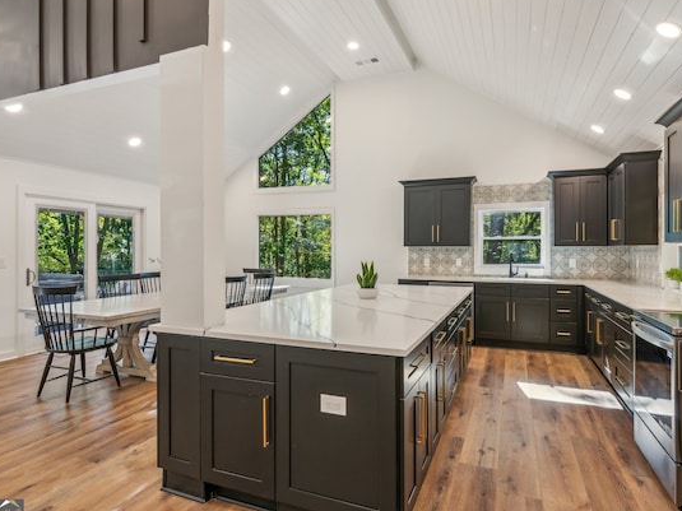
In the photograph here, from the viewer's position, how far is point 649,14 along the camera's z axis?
2235 millimetres

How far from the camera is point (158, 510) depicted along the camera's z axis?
200 cm

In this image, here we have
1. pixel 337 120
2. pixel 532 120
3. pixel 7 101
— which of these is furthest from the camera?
pixel 337 120

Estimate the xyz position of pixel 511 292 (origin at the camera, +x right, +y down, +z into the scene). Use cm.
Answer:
(211, 46, 488)

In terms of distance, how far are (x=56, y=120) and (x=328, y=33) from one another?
3204mm

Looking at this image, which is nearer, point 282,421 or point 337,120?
point 282,421

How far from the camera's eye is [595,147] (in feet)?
16.2

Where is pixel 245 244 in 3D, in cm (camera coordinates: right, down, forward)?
(-170, -20, 714)

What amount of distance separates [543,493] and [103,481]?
239 centimetres

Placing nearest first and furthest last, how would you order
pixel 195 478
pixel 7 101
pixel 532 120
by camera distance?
pixel 195 478 → pixel 7 101 → pixel 532 120

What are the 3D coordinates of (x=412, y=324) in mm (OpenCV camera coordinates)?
(382, 368, 2123)

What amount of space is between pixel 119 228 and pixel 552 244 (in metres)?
6.16

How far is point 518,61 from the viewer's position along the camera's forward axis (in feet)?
12.7

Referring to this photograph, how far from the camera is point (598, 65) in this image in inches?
122

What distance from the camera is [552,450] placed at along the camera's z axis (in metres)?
2.52

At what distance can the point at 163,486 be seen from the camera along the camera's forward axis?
2180 mm

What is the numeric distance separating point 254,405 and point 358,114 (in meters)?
5.28

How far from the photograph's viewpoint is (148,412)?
321 centimetres

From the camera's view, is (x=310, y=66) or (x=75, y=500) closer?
(x=75, y=500)

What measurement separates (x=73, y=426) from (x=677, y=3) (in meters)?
4.59

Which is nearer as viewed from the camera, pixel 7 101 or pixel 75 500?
pixel 75 500

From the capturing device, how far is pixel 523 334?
15.9 feet

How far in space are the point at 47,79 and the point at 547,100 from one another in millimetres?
4663
